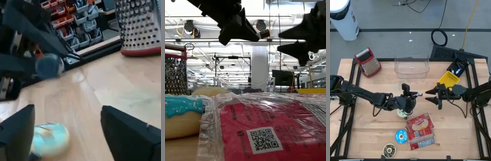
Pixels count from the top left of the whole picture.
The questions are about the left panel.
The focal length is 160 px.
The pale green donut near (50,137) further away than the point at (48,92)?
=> nope
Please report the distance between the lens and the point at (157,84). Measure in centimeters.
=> 39.2 cm from the camera.
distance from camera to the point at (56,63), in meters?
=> About 0.139 m.
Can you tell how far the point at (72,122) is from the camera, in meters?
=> Somewhere near 0.356 m.
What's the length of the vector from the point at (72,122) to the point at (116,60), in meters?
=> I'd say 0.299 m.
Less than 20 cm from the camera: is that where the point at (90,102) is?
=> nope
